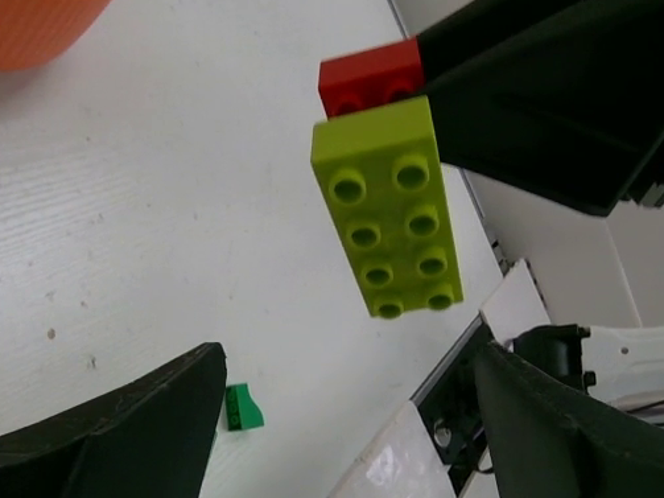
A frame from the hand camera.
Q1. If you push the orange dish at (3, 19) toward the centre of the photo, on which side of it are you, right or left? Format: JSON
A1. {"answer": "left"}

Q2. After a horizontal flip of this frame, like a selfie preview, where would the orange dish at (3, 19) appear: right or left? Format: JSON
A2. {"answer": "right"}

